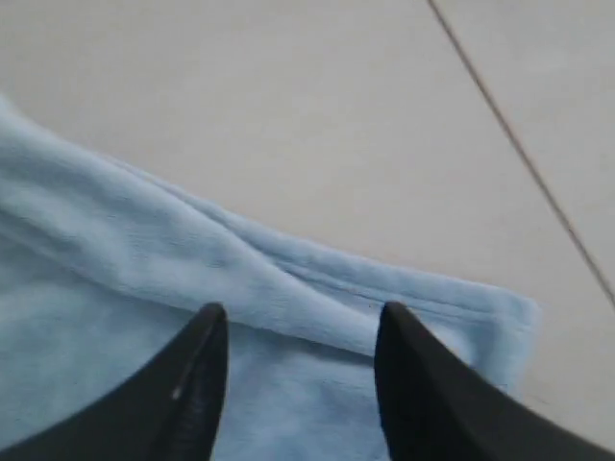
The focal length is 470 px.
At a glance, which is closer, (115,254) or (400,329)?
(400,329)

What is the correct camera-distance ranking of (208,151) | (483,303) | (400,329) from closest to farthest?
1. (400,329)
2. (483,303)
3. (208,151)

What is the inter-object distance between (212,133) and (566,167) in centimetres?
22.4

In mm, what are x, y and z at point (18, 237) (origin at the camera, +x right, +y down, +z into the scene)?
(-178, 17, 296)

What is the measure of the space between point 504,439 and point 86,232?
0.286m

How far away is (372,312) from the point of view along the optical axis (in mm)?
285

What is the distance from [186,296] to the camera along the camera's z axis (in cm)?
29.5

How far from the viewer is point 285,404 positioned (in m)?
0.278

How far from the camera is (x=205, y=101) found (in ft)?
1.052

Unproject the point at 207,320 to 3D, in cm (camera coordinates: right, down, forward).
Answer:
(-2.2, 2.4, 10.4)

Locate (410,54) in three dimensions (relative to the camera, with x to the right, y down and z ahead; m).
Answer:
(0.070, -0.105, 0.320)

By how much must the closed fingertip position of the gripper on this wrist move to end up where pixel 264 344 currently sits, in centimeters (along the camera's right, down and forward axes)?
(-2.4, 4.9, 16.6)

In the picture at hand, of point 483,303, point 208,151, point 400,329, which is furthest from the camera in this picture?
point 208,151

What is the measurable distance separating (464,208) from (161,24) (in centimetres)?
24.0

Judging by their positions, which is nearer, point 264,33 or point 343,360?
point 343,360

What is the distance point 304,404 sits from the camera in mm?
278

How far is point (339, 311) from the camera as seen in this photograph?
28.7 centimetres

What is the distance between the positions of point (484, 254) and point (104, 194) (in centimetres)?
23.5

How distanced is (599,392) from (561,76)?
0.627ft

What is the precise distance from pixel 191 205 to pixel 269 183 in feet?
0.172

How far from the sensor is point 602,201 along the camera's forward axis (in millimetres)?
285

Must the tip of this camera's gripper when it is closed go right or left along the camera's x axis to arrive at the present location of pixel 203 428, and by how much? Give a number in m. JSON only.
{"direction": "left", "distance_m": 0.019}

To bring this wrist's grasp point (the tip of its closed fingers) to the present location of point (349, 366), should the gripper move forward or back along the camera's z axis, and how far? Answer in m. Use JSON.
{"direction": "forward", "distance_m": 0.160}

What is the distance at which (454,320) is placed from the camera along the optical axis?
279 mm

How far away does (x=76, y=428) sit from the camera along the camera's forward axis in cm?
6.6

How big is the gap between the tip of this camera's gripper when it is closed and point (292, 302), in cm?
17.2

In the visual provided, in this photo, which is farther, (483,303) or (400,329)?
(483,303)
